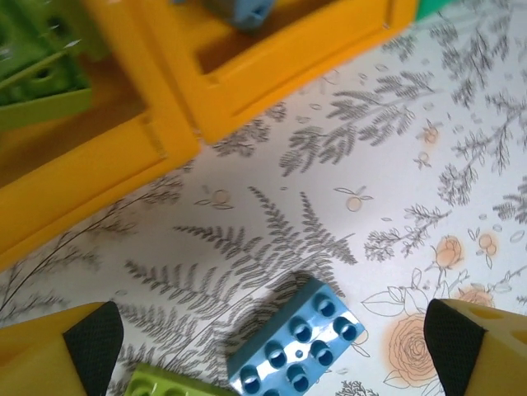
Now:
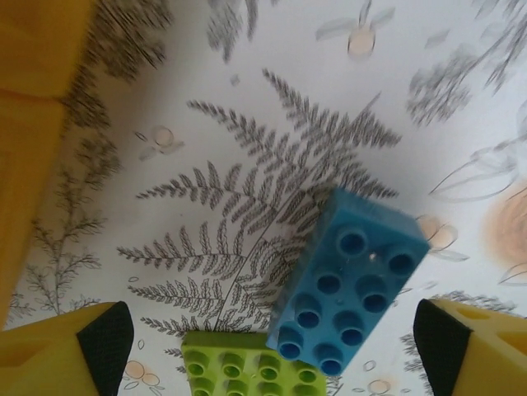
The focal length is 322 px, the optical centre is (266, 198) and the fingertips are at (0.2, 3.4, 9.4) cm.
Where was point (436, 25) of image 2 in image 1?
[387, 213]
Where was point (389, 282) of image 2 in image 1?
[337, 347]
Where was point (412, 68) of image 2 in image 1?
[371, 227]
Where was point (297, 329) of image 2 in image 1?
[259, 372]
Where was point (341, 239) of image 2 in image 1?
[320, 305]
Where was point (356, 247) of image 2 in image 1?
[329, 312]
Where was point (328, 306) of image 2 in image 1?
[290, 357]
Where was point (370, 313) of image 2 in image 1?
[321, 366]
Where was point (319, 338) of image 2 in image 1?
[274, 382]
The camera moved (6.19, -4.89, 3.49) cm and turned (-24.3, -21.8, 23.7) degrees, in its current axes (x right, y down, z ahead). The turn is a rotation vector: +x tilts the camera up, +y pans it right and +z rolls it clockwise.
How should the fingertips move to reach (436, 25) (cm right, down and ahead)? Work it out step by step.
In image 1: (387, 213)
Lens distortion: small
Without the rotation = (387, 213) rotated by (24.3, 21.8, -23.7) degrees = (546, -52)
Shift in x = 546 − 436 = 110 px
Pixels from centre = 546 − 266 = 280 px
Depth = (focal length × move right − pixels from centre × move ahead) / shift = (322 × 6.19 − 280 × 3.49) / 110 = (1993.18 − 977.2) / 110 = 1015.98 / 110 = 9.2 cm
Right of the camera = (x − centre x) × depth / focal length = (436 − 266) × 9.2 / 322 = 4.9 cm
Down from the camera = (y − centre y) × depth / focal length = (25 − 198) × 9.2 / 322 = -4.9 cm
From the fingertips = (right, down, depth) − fingertips = (4.9, -4.9, 9.2) − (0.2, 3.4, 9.4) = (4.7, -8.3, -0.2) cm
Between the fingers? no
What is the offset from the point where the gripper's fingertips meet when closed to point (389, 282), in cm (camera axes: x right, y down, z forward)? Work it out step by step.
In image 1: (337, 347)
Lens distortion: small
Without the rotation = (337, 347) rotated by (24.3, 21.8, -23.7) degrees = (505, 145)
Shift in y = 145 − 282 = -137 px
Pixels from centre = 145 − 198 = -53 px
Depth = (focal length × move down − pixels from centre × move ahead) / shift = (322 × (-4.89) − (-53) × 3.49) / (-137) = (-1574.58 − (-184.97)) / (-137) = -1389.61 / (-137) = 10.1 cm
Right of the camera = (x − centre x) × depth / focal length = (389 − 266) × 10.1 / 322 = 3.9 cm
Down from the camera = (y − centre y) × depth / focal length = (282 − 198) × 10.1 / 322 = 2.6 cm
From the fingertips = (right, down, depth) − fingertips = (3.9, 2.6, 10.1) − (0.2, 3.4, 9.4) = (3.7, -0.8, 0.7) cm
Between the fingers? maybe
